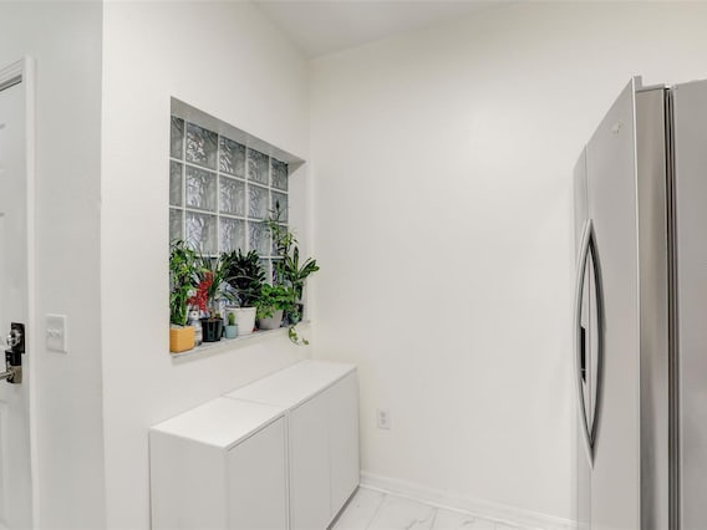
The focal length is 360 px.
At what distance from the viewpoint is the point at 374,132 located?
2246 millimetres

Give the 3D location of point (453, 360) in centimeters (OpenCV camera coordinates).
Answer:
(56, 54, 205)

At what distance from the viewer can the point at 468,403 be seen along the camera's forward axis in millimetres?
2013

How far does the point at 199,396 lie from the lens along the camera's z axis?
1.56 meters

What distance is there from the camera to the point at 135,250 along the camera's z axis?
130 centimetres

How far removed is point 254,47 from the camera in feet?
6.28

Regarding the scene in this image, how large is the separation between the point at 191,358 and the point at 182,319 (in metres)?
0.17

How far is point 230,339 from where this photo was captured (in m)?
1.78

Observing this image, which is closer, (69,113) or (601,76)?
(69,113)

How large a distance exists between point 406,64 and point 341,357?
1847mm

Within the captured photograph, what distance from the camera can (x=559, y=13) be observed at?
6.02 ft

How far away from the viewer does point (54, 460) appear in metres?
1.32

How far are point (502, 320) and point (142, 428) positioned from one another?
1715 mm

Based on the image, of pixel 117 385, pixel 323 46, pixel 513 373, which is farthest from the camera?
pixel 323 46

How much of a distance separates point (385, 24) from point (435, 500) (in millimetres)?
2742

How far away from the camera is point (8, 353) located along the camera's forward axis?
138 centimetres

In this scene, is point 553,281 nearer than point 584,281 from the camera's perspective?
No

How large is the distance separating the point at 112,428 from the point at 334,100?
6.93ft

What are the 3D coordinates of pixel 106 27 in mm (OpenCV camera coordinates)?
(-833, -798, 1211)

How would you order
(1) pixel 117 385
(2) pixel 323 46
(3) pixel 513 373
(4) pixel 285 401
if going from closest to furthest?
(1) pixel 117 385, (4) pixel 285 401, (3) pixel 513 373, (2) pixel 323 46

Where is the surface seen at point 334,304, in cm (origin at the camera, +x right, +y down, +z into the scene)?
(-13, 26, 236)

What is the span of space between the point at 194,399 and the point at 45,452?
0.53 m

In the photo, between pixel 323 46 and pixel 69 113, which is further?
pixel 323 46
